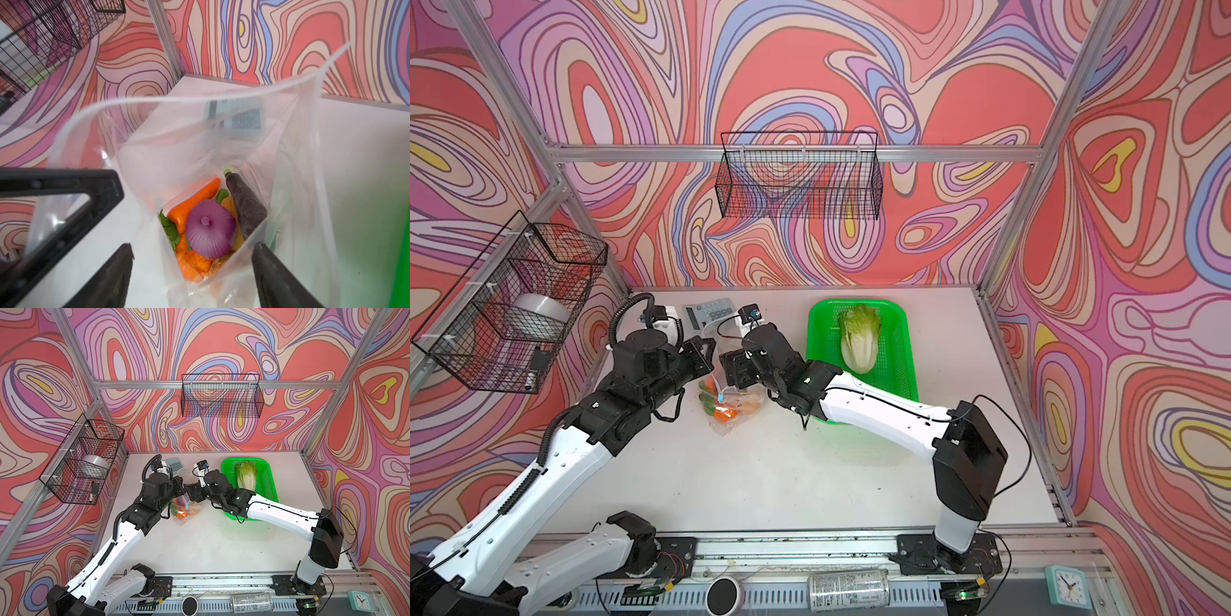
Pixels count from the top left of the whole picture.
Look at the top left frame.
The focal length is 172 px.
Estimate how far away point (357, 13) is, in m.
0.319
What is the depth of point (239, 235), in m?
0.242
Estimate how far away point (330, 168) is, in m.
0.326
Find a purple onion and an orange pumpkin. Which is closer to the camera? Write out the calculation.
Purple onion: pixel (208, 228), depth ~ 23.1 cm
Orange pumpkin: pixel (189, 264), depth ~ 26.2 cm
Depths: 23.1 < 26.2
Closer to the camera: purple onion
